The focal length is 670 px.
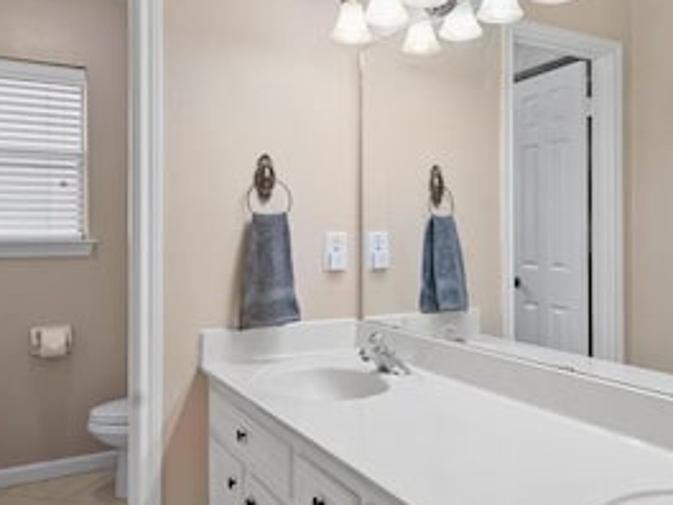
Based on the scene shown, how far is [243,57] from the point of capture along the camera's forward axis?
7.11ft

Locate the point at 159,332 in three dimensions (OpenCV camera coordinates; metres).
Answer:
(-0.51, 0.23, 2.09)

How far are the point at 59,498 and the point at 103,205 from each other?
1400mm

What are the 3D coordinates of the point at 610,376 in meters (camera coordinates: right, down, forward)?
(0.57, 0.25, 1.33)

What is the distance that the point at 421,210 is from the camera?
2.05 metres

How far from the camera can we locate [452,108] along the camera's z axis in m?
1.91

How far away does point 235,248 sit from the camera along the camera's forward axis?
2185 millimetres

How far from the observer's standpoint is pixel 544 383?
1.49m

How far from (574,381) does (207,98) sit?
54.4 inches

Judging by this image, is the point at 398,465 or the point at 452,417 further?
the point at 452,417

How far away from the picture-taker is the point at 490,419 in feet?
4.75

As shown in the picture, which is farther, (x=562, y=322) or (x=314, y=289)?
(x=314, y=289)

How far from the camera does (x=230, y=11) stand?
2152mm

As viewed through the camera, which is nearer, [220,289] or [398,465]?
[398,465]

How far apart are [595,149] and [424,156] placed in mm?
779

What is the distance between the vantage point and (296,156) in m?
2.24

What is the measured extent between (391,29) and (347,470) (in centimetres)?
134

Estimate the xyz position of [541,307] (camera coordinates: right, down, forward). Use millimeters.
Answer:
(491, 127, 1528)

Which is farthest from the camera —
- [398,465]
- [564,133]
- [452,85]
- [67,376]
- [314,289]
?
[67,376]

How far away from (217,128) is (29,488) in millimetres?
2210

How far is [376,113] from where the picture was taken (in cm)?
226

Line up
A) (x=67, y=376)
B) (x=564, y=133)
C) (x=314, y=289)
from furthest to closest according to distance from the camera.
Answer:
1. (x=67, y=376)
2. (x=314, y=289)
3. (x=564, y=133)

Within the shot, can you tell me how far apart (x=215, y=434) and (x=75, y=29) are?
2381 millimetres
